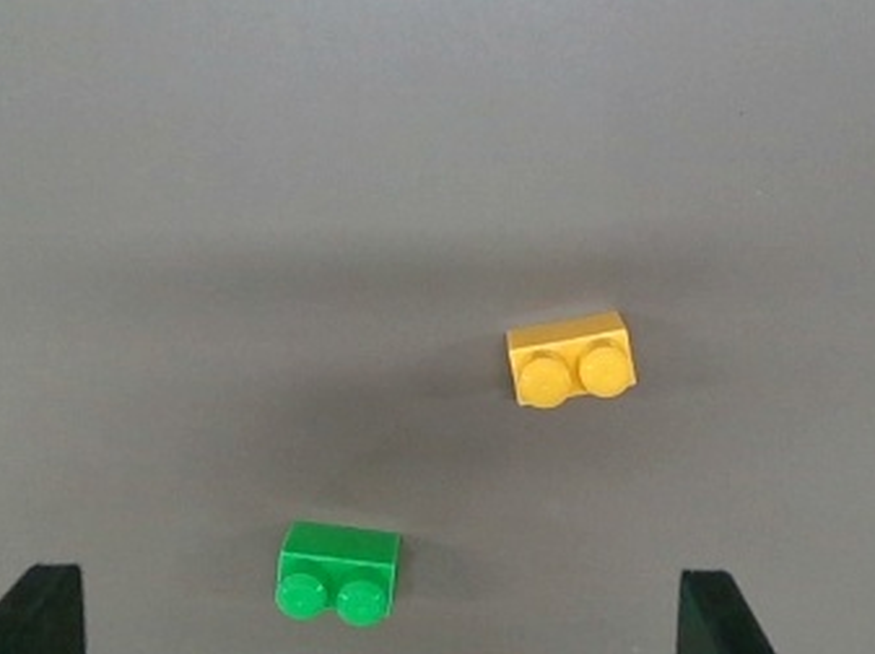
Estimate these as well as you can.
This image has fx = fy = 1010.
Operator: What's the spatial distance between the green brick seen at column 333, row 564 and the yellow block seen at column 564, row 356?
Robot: 0.169m
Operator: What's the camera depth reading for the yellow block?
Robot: 0.511m
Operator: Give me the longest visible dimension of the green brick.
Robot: 0.064m
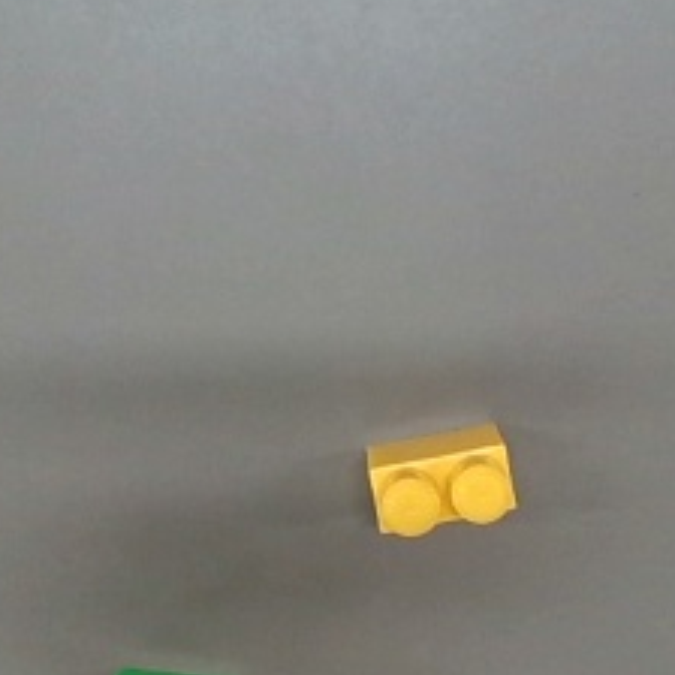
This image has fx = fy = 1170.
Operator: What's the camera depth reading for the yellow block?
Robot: 0.512m
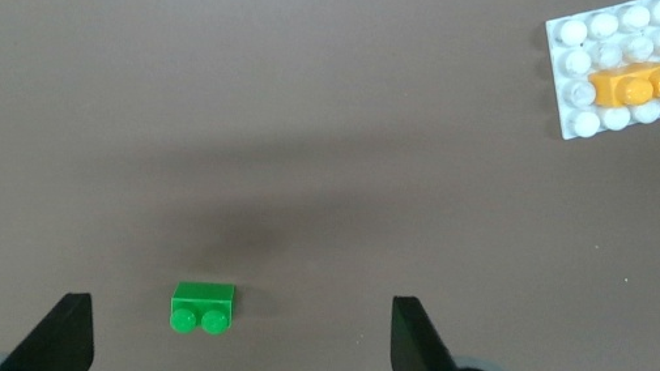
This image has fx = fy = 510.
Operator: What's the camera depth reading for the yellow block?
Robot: 0.475m
